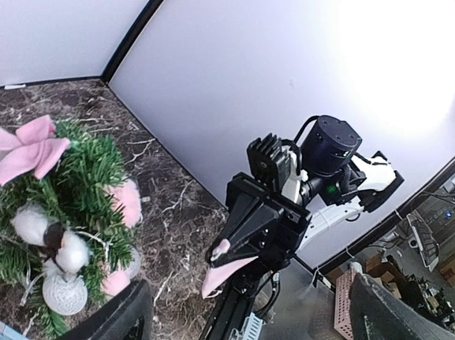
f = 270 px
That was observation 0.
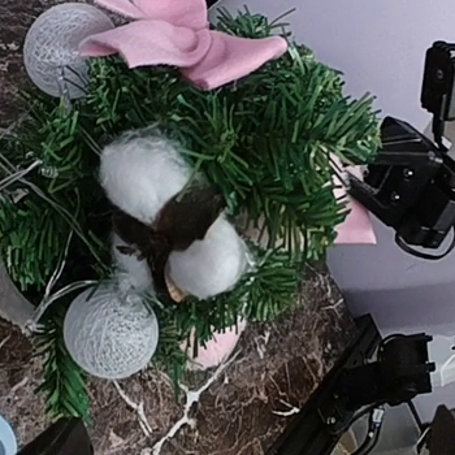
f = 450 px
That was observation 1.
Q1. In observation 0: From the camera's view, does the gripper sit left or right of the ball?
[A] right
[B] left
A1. [A] right

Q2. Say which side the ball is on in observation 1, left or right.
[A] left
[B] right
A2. [A] left

